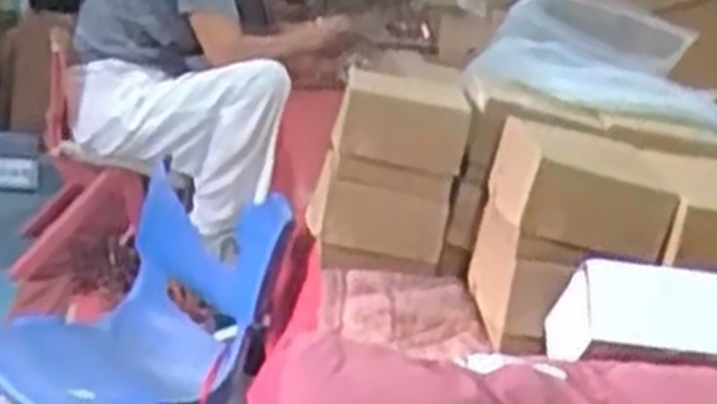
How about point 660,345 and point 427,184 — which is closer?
point 660,345

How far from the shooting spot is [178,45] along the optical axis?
7.650 feet

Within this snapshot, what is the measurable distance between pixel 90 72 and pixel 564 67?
114.2 centimetres

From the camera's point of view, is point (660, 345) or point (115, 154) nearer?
point (660, 345)

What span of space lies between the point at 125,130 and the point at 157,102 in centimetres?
8.0

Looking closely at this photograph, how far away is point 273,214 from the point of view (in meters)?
1.468

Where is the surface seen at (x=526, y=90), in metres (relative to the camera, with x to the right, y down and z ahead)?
(0.177, -0.119, 1.332)

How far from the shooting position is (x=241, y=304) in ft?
4.952

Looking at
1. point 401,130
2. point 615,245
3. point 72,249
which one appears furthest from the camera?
point 72,249

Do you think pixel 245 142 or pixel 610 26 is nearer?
pixel 610 26

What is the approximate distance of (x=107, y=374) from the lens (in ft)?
5.078

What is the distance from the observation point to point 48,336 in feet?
5.068

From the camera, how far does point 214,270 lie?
5.119 feet

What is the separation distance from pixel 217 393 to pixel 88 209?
38.05 inches

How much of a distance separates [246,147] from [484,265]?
3.667ft

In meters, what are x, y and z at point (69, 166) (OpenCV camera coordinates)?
(-0.557, -0.067, 2.352)

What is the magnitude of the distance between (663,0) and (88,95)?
1.077 metres

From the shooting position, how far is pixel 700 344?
3.486 ft

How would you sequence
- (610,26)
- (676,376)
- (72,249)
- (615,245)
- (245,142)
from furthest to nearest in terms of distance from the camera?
(72,249)
(245,142)
(610,26)
(615,245)
(676,376)

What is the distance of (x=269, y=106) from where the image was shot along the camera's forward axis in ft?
7.420

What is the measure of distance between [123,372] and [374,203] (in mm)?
460

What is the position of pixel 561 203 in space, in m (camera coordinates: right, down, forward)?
(0.178, 0.001, 1.118)

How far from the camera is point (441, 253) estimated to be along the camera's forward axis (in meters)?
1.303
